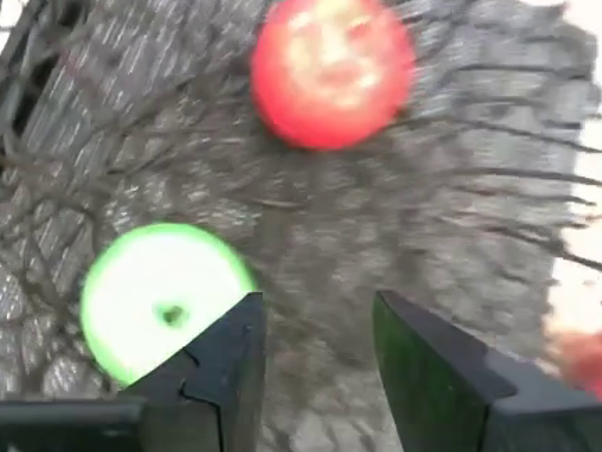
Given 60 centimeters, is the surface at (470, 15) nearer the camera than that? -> Yes.
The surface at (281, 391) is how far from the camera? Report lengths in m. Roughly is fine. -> 0.26 meters.
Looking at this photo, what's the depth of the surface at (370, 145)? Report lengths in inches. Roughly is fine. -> 12 inches.
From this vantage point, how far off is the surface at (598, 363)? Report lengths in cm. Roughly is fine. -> 29 centimeters.
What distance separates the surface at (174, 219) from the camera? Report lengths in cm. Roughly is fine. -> 26 centimeters.
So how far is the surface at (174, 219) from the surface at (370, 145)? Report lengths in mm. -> 135 millimeters.
